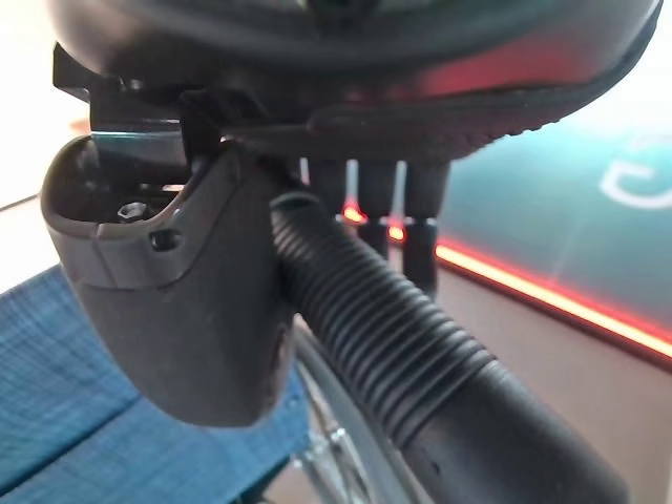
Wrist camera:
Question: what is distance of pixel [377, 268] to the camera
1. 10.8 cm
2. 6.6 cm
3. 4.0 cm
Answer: 2. 6.6 cm

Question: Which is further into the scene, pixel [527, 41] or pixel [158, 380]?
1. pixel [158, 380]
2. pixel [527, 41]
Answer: 1. pixel [158, 380]

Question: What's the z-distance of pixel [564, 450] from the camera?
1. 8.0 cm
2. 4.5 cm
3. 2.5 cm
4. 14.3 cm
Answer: 2. 4.5 cm

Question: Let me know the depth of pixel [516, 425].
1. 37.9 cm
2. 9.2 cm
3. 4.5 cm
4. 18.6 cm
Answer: 3. 4.5 cm

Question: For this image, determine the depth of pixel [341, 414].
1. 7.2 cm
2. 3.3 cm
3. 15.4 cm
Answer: 1. 7.2 cm

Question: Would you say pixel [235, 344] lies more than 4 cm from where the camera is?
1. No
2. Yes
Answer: 2. Yes

